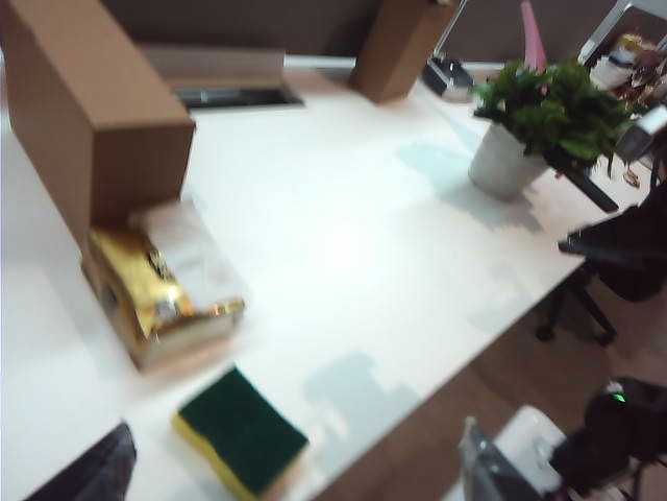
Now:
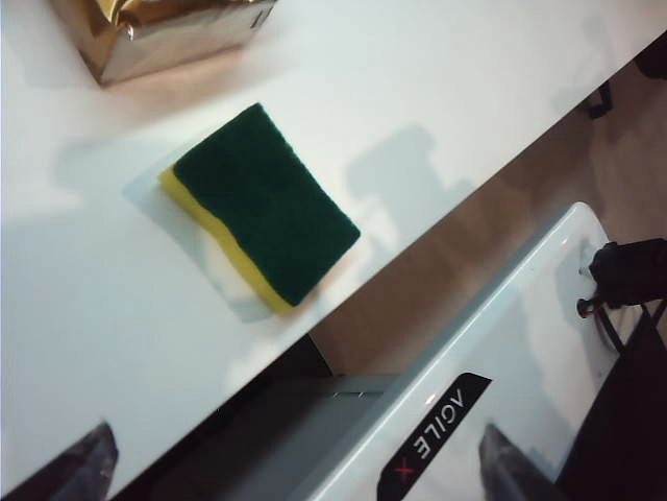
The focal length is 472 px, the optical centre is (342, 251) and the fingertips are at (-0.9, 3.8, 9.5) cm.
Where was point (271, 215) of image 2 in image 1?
[242, 434]
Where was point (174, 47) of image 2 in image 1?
[183, 344]
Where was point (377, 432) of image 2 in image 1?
out of view
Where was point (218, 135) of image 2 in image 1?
[209, 389]
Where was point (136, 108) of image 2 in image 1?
[160, 383]
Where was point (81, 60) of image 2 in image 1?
[131, 361]
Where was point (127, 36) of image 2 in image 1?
[156, 343]
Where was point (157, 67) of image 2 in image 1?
[175, 357]
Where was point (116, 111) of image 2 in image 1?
[147, 386]
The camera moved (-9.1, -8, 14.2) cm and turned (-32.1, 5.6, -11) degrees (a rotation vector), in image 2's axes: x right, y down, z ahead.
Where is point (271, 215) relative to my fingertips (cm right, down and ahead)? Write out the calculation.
Match in image 1: (242, 434)
Lens distortion: small
Corrected for the turn = (242, 434) rotated by (32.1, -5.6, 11) degrees = (190, 136)
Shift in x = 190 − 271 = -81 px
Pixels from centre = 190 − 342 = -152 px
Depth = (focal length × move right − pixels from centre × move ahead) / shift = (472 × (-9.1) − (-152) × 14.2) / (-81) = (-4295.2 − (-2158.4)) / (-81) = -2136.8 / (-81) = 26.4 cm
Right of the camera = (x − centre x) × depth / focal length = (271 − 342) × 26.4 / 472 = -4.0 cm
Down from the camera = (y − centre y) × depth / focal length = (215 − 251) × 26.4 / 472 = -2.0 cm
Offset = (right, down, depth) − fingertips = (-4.0, -2.0, 26.4) − (-0.9, 3.8, 9.5) = (-3.1, -5.8, 16.9) cm
Between the fingers? no
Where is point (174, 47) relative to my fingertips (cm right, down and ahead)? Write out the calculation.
Match in image 1: (183, 344)
Lens distortion: small
Corrected for the turn = (183, 344) rotated by (32.1, -5.6, 11) degrees = (126, 27)
Shift in x = 126 − 174 = -48 px
Pixels from centre = 126 − 342 = -216 px
Depth = (focal length × move right − pixels from centre × move ahead) / shift = (472 × (-9.1) − (-216) × 14.2) / (-48) = (-4295.2 − (-3067.2)) / (-48) = -1228 / (-48) = 25.6 cm
Right of the camera = (x − centre x) × depth / focal length = (174 − 342) × 25.6 / 472 = -9.1 cm
Down from the camera = (y − centre y) × depth / focal length = (47 − 251) × 25.6 / 472 = -11.1 cm
Offset = (right, down, depth) − fingertips = (-9.1, -11.1, 25.6) − (-0.9, 3.8, 9.5) = (-8.2, -14.9, 16.1) cm
Between the fingers? no
